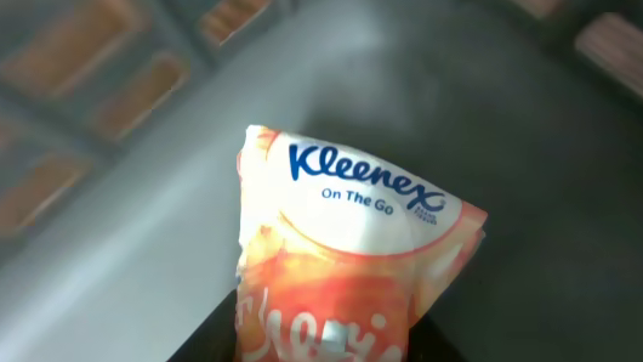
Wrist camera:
Q1. What's the distance to the grey basket seen at column 163, row 259 from the camera position? In centimetres, please. A rough figure will do. Reply in plain English.
A1. It's about 11 centimeters away.

Q2. Report the point-to-point distance between the spot at column 208, row 204 and the grey basket seen at column 163, row 259. In centimetres, please. A rough figure will do. Reply in plain English.
A2. The distance is about 2 centimeters.

Q3. Find the real distance, not the image one, between the spot at column 567, row 278 and the spot at column 154, row 331. In centimetres, please. A rough figure will do. Reply in plain English.
A3. Looks like 11 centimeters.

Q4. Could you work out the distance between the spot at column 127, row 218 and the spot at column 572, row 123? In centimetres, please. A rough figure will do. Reply in plain English.
A4. roughly 13 centimeters

Q5. Report the point-to-point distance between the spot at column 163, row 202 and the spot at column 624, row 210. In centimetres, please. A rough figure will do. Reply in plain English.
A5. 13 centimeters or so.

Q6. I want to know how far the spot at column 163, row 202 is from the camera. In centimetres, please. A rough figure will do. Reply in plain English.
A6. Looks like 11 centimeters.

Q7. The spot at column 208, row 204 — depth? In centimetres, please. A rough figure will do. Reply in plain English.
A7. The spot at column 208, row 204 sits about 11 centimeters away.

Q8. What's the camera's distance to the spot at column 567, row 278? In centimetres, please. A rough figure will do. Reply in plain English.
A8. About 11 centimeters from the camera.

